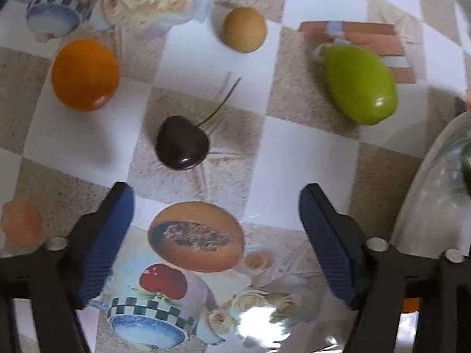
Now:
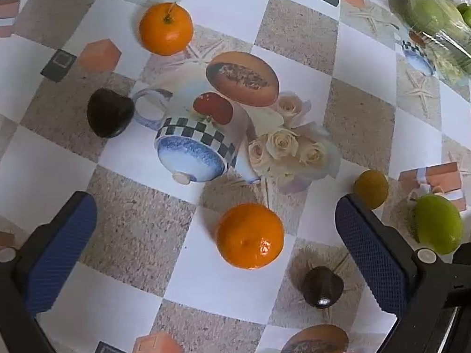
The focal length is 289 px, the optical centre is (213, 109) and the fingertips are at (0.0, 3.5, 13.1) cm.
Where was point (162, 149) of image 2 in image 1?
[30, 16]
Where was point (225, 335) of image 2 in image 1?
[80, 203]
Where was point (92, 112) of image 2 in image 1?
out of view
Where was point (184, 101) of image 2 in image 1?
out of view
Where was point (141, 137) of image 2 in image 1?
[16, 12]
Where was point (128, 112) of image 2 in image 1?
out of view
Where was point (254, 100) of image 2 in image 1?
out of view
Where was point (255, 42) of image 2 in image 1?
out of view
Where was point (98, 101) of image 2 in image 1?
out of view
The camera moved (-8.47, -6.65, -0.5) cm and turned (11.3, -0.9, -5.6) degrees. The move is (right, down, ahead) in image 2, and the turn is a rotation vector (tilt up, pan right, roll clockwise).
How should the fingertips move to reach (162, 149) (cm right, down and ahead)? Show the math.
In image 1: (30, 16)
Lens distortion: too large to triangulate
Depth: about 17.6 cm
Right of the camera = (x - centre x) * depth / focal length = (162 - 213) * 17.6 / 289 = -3.1 cm
Down from the camera = (y - centre y) * depth / focal length = (149 - 109) * 17.6 / 289 = 2.4 cm
From the fingertips = (right, down, depth) - fingertips = (-3.1, 2.4, 17.6) - (0.0, 3.5, 13.1) = (-3.1, -1.1, 4.5) cm
Between the fingers? no
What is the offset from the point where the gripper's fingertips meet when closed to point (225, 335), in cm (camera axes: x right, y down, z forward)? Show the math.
In image 1: (80, 203)
Lens distortion: too large to triangulate
Depth: about 13.6 cm
Right of the camera: about 0.7 cm
Down from the camera: about 13.8 cm
From the fingertips = (right, down, depth) - fingertips = (0.7, 13.8, 13.6) - (0.0, 3.5, 13.1) = (0.7, 10.3, 0.5) cm
Between the fingers? no
